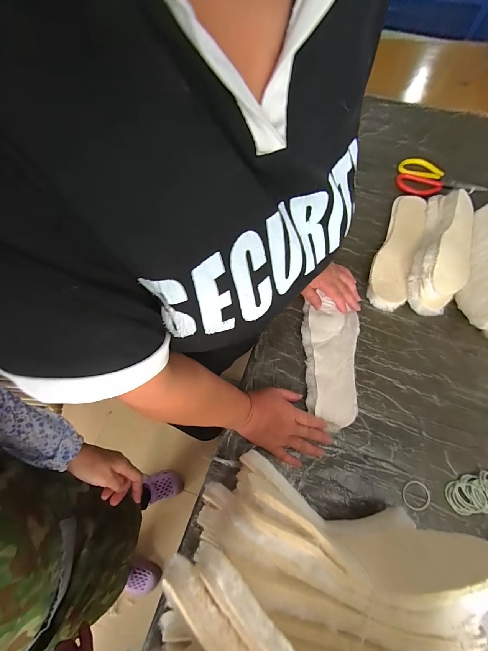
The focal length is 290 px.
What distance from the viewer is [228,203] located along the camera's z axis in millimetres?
197

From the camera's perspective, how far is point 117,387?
202 mm

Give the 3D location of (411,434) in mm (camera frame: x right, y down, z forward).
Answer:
(276, 189, 472)

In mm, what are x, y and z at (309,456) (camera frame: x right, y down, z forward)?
(105, 217, 443)

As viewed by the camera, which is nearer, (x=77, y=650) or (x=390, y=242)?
(x=77, y=650)

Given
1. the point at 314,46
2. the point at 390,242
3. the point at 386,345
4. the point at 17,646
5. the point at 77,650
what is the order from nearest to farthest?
the point at 314,46
the point at 17,646
the point at 77,650
the point at 386,345
the point at 390,242

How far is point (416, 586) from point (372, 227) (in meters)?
0.627

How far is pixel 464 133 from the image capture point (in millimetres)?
818

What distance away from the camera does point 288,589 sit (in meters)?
0.227

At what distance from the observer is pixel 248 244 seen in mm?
211

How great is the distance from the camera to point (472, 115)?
0.851m

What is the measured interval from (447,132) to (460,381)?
2.097ft

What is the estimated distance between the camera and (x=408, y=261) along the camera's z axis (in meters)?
0.599

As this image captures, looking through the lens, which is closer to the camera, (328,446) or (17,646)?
(17,646)

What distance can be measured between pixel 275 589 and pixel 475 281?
0.604 m

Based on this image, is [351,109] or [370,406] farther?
[370,406]

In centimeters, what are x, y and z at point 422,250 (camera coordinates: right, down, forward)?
(33.2, -13.1, 58.6)

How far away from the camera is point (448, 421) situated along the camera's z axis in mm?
489

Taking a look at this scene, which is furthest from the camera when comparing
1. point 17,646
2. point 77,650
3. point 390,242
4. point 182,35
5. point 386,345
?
point 390,242

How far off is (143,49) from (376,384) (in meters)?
0.518

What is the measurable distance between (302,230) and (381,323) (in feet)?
1.240

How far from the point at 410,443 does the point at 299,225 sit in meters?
0.414

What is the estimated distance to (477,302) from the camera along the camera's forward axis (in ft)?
1.773
